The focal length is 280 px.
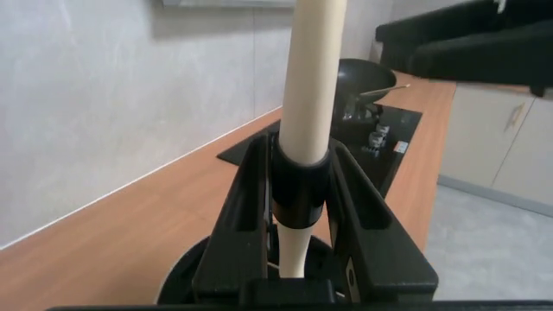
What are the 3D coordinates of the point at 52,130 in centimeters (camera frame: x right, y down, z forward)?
(-39.2, -4.9, 48.7)

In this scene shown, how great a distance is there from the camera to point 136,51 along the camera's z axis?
55.8 centimetres

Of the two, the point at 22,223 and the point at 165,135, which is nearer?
the point at 22,223

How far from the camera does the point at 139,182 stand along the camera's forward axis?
2.115 ft

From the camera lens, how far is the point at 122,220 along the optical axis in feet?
1.740

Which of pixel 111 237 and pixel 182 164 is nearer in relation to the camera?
pixel 111 237

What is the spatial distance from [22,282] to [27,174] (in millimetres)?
180

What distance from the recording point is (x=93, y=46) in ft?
1.627

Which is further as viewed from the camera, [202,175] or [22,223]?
[202,175]

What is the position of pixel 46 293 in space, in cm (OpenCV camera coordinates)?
(-32.2, 18.9, 38.9)

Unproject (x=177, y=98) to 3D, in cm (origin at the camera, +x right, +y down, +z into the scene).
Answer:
(-23.7, -14.4, 67.7)

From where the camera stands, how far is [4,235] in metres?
0.465

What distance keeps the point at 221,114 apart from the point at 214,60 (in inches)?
6.23

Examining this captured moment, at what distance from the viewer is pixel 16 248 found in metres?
0.454

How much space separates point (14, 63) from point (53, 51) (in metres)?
0.055

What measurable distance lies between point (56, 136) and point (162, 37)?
0.926ft

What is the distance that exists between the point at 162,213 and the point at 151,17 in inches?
15.41

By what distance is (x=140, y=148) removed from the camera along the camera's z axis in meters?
0.640

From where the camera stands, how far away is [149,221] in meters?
0.535

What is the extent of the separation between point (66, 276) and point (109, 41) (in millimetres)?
405

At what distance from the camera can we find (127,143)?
608mm
